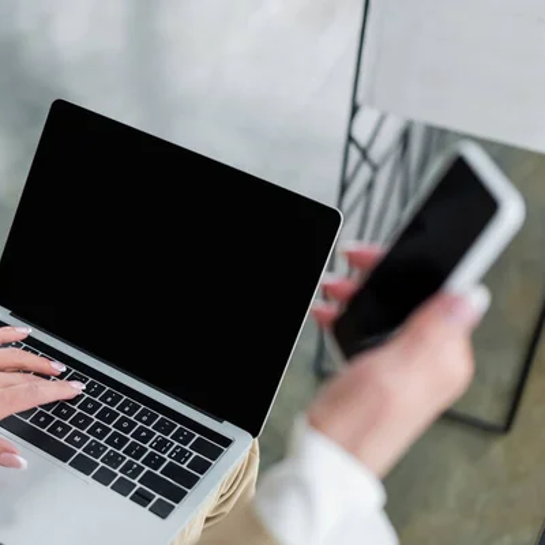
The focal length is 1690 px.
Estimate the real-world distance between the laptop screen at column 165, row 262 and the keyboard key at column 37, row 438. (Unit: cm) 18.5
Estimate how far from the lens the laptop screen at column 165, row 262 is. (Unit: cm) 144.7
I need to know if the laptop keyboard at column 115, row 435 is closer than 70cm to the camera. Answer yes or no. No
